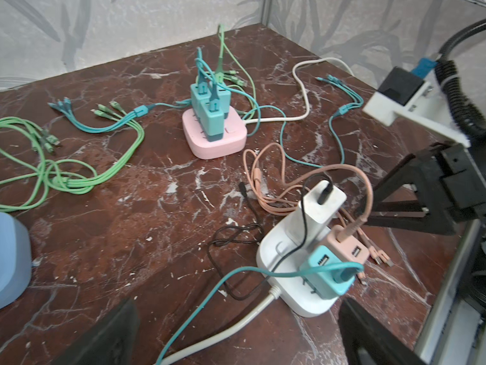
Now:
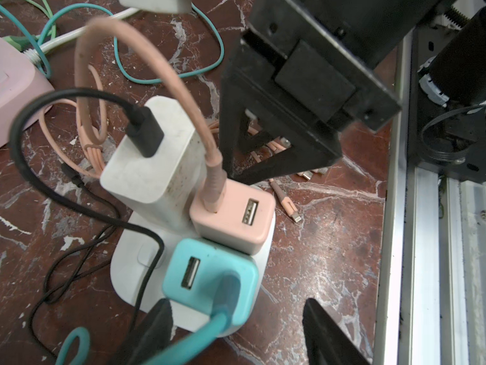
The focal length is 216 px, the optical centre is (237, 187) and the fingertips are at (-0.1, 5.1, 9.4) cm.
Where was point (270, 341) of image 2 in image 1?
[325, 342]
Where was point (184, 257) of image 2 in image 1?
[322, 252]
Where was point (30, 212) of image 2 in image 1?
[216, 196]
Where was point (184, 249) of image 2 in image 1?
[322, 249]
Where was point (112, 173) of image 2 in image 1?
[304, 203]
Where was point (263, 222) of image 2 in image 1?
[361, 259]
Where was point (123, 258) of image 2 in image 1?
[268, 243]
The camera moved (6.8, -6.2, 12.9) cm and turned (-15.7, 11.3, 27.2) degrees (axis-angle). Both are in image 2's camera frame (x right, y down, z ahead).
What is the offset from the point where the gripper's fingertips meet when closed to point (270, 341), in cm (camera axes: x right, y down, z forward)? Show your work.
Match in image 1: (325, 342)
Lens distortion: small
Without the rotation = (325, 342) rotated by (15.7, -11.3, -27.2) degrees = (310, 224)
Parallax in y = 224 - 341 = -117 px
Pixels from centre = 224 - 187 = 37 px
Depth = (focal length * move down - pixels from centre * move ahead) / parallax = (216 * (-6.2) - 37 * 12.9) / (-117) = (-1339.2 - 477.3) / (-117) = -1816.5 / (-117) = 15.5 cm
Right of the camera ~ 2.4 cm
Down from the camera ~ 10.3 cm
Offset = (right, down, depth) - fingertips = (2.4, 10.3, 15.5) - (-0.1, 5.1, 9.4) = (2.5, 5.2, 6.1) cm
Between the fingers? no
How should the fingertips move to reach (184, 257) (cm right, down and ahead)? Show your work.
Match in image 1: (322, 252)
Lens distortion: small
Without the rotation = (322, 252) rotated by (15.7, -11.3, -27.2) degrees = (281, 159)
Parallax in y = 159 - 257 = -98 px
Pixels from centre = 159 - 187 = -28 px
Depth = (focal length * move down - pixels from centre * move ahead) / parallax = (216 * (-6.2) - (-28) * 12.9) / (-98) = (-1339.2 - (-361.2)) / (-98) = -978 / (-98) = 10.0 cm
Right of the camera ~ -2.5 cm
Down from the camera ~ 3.0 cm
Offset = (right, down, depth) - fingertips = (-2.5, 3.0, 10.0) - (-0.1, 5.1, 9.4) = (-2.4, -2.1, 0.6) cm
Between the fingers? maybe
